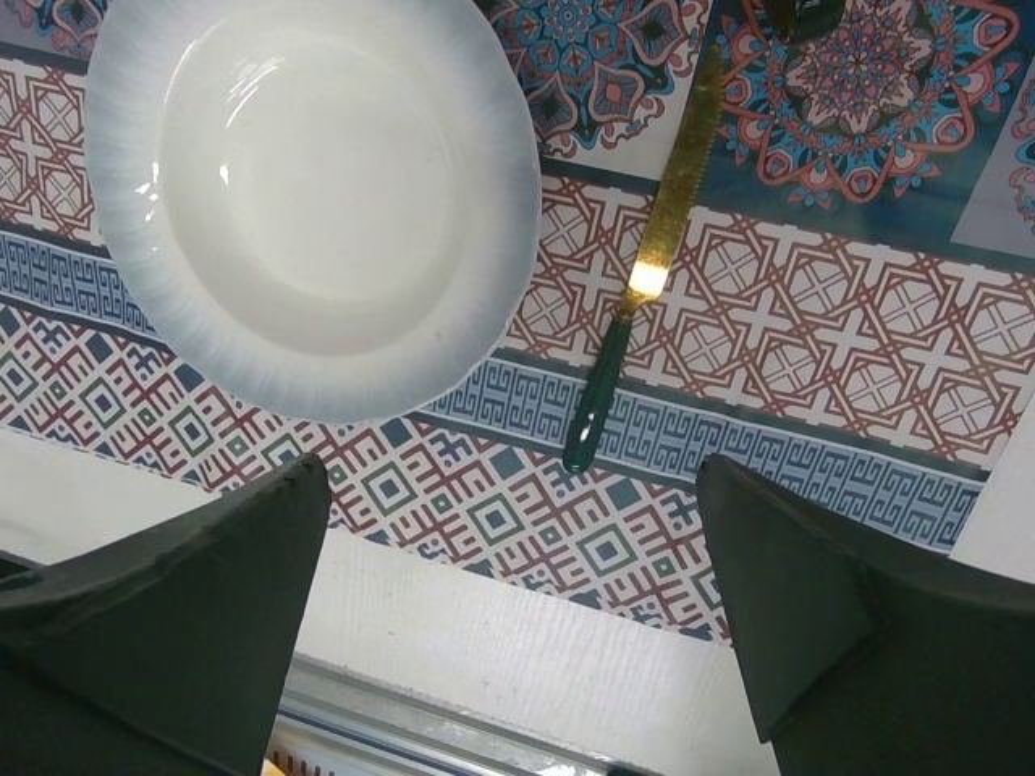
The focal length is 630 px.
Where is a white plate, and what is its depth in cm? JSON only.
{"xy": [314, 168], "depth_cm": 29.0}
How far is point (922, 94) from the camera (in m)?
0.240
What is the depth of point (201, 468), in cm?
37.4
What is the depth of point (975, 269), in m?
0.256
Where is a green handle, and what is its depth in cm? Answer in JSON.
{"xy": [594, 404], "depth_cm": 30.4}
